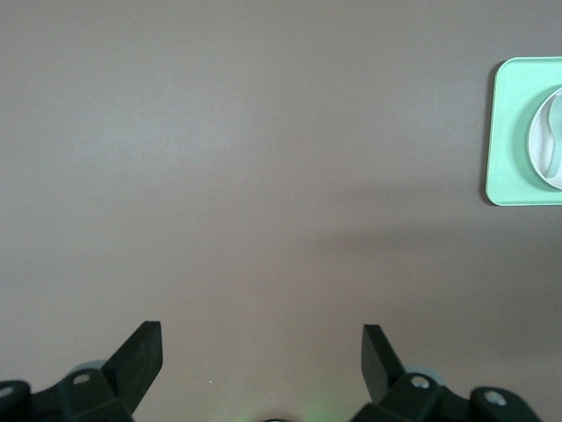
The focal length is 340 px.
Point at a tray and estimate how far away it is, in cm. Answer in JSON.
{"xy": [525, 79], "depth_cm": 61.5}
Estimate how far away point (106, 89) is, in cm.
60.7
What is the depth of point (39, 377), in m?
0.686
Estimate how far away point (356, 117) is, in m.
0.622
